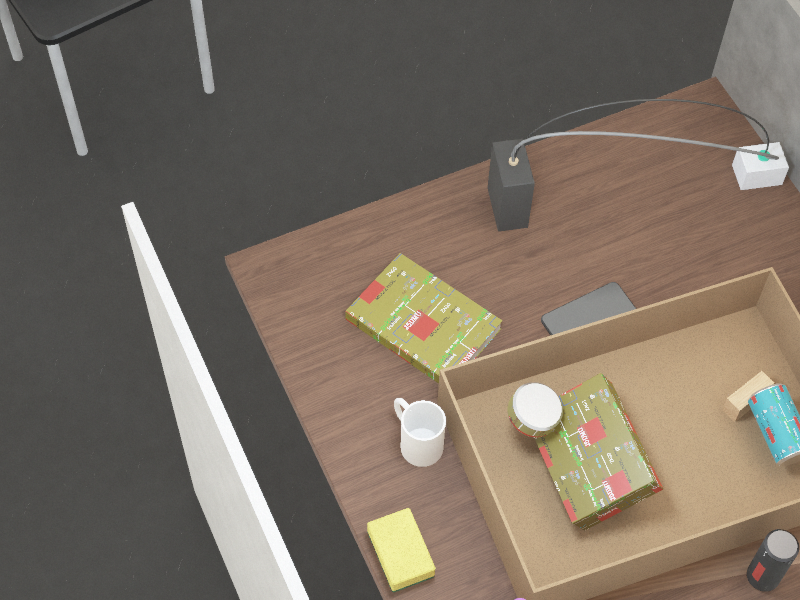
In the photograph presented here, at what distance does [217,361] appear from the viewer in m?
3.58

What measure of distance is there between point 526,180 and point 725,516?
65.9cm

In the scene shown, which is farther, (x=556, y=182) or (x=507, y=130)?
(x=507, y=130)

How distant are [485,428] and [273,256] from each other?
502 millimetres

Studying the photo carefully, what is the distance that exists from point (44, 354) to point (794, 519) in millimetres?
1926

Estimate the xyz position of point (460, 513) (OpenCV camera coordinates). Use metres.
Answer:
(0.098, 0.345, 2.417)

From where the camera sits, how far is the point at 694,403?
2.52 m

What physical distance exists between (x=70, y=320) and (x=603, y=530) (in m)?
1.70

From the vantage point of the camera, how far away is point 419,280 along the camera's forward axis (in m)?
2.61

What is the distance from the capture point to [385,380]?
254.1 centimetres

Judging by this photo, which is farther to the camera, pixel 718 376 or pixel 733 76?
pixel 733 76

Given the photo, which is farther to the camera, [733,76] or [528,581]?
[733,76]

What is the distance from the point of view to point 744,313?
2616mm

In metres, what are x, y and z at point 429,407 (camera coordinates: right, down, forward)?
(0.048, 0.174, 2.422)

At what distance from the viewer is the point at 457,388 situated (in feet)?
8.15

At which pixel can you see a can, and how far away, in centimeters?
[778,422], 240.7 centimeters

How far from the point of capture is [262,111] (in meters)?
3.98

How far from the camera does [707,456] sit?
8.109ft
